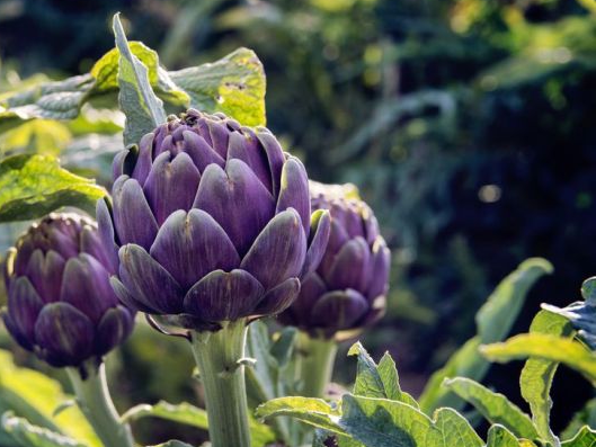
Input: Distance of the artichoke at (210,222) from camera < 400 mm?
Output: No.
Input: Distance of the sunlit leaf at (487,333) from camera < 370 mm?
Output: No.
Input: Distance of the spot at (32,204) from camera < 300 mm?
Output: No.
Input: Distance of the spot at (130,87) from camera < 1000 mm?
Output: Yes.
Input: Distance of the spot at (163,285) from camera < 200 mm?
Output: No.
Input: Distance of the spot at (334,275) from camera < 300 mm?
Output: No.
